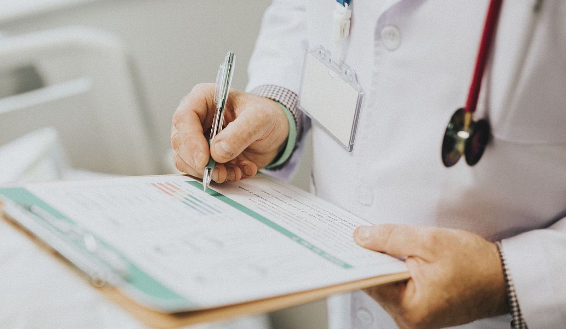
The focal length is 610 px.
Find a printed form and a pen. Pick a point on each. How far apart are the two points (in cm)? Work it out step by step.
Printed form: pixel (221, 233), depth: about 42.3 cm
Pen: pixel (219, 109), depth: about 52.4 cm
Difference across the image: about 9.6 cm
Depth difference = 52.4 - 42.3 = 10.1 cm
Total distance = sqrt(difference across the image^2 + depth difference^2) = sqrt(9.6^2 + 10.1^2) = 13.9 cm
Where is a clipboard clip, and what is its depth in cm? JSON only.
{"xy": [76, 247], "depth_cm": 37.9}
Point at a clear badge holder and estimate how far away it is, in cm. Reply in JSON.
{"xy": [331, 96], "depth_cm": 53.4}
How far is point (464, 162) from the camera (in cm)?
45.1
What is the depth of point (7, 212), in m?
0.407
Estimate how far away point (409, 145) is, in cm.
47.7
